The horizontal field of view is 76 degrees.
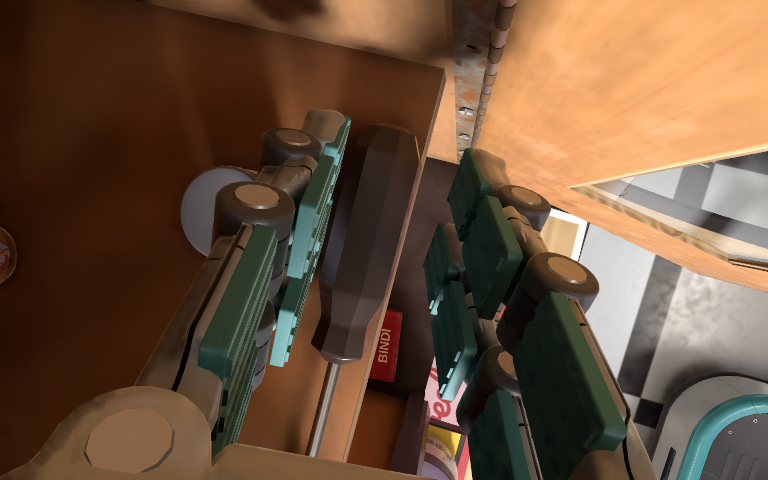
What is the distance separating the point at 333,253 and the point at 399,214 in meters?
0.028

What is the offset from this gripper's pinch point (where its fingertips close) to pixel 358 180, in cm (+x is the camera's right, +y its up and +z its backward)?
(-1.0, 1.7, -2.3)

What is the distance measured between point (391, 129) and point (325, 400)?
0.104m

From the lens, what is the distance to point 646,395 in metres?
1.088

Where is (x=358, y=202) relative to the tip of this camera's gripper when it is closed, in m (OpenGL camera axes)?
(-0.010, 0.009, -0.023)

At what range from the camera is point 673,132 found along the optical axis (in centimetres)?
15.2

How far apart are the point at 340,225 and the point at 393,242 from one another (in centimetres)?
2.0

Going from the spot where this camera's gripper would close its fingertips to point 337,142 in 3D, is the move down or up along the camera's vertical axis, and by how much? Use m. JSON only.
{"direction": "up", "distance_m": 0.022}

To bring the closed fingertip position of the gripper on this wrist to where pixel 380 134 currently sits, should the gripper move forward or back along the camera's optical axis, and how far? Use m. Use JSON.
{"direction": "forward", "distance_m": 0.023}

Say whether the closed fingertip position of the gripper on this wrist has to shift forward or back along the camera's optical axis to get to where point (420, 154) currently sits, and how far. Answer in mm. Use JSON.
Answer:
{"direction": "forward", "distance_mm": 43}

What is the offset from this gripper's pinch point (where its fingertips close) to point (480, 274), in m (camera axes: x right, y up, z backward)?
(0.022, -0.012, 0.031)

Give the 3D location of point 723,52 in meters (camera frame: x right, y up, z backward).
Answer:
(0.066, 0.037, -0.097)

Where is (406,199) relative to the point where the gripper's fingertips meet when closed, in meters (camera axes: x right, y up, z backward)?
(0.006, 0.010, -0.026)

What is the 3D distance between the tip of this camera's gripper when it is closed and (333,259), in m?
0.036

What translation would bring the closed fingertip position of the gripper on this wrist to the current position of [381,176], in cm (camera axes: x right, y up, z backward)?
(-0.2, 1.8, -2.1)

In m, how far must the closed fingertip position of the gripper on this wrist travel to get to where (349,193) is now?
0.032

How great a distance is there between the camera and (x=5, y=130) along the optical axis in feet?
0.716

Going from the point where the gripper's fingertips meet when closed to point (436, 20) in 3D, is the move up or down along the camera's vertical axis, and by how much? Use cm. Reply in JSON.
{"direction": "up", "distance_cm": 5.9}

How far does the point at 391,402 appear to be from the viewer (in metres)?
0.578

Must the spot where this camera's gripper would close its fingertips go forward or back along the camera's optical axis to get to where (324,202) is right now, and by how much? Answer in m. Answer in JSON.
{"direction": "back", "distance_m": 0.039}
